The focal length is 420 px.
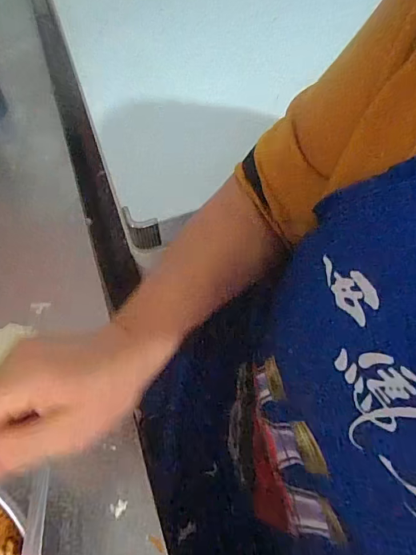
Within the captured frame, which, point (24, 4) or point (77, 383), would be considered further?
point (24, 4)

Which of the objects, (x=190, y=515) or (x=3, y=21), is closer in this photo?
(x=190, y=515)

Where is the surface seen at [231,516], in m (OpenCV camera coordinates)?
(0.018, 0.217, 0.439)

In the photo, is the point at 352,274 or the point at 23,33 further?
the point at 23,33

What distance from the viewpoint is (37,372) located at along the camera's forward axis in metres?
0.26

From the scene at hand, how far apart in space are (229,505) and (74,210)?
37.5cm

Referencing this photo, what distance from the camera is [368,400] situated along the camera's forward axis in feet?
0.74

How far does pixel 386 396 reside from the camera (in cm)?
21.8

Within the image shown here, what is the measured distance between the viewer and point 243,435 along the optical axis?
467mm

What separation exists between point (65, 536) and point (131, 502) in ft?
0.19

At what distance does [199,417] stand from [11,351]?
0.26 metres

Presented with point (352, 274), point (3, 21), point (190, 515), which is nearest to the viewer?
point (352, 274)

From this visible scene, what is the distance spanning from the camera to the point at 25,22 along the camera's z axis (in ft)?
2.39

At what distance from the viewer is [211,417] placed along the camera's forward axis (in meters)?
0.48

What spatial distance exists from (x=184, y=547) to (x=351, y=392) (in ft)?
0.90

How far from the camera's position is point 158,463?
0.45 metres

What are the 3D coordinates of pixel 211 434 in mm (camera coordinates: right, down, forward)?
(0, 158, 473)

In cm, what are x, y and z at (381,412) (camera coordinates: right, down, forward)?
(7.9, 6.0, 22.0)

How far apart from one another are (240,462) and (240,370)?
0.09m

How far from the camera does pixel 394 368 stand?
0.22 m

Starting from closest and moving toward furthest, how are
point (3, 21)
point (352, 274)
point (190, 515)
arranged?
point (352, 274)
point (190, 515)
point (3, 21)

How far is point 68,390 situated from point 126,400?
0.128 ft

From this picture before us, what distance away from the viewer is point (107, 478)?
0.40 metres
